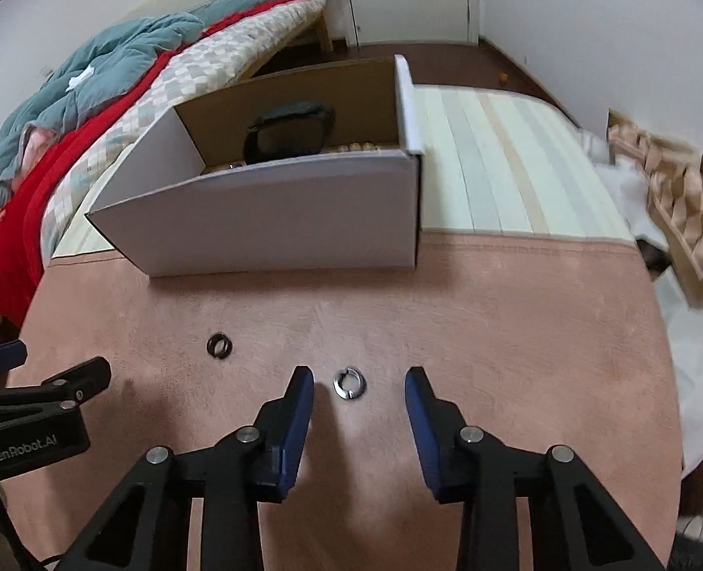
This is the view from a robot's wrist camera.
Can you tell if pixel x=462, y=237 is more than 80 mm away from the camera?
yes
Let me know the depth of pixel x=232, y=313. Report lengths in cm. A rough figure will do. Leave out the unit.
16
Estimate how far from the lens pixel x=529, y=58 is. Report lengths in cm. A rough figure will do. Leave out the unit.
105
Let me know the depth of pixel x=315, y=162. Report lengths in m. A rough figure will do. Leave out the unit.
0.11
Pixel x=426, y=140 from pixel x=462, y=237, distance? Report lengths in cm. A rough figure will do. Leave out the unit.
10
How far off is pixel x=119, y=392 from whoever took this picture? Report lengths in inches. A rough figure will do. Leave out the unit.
6
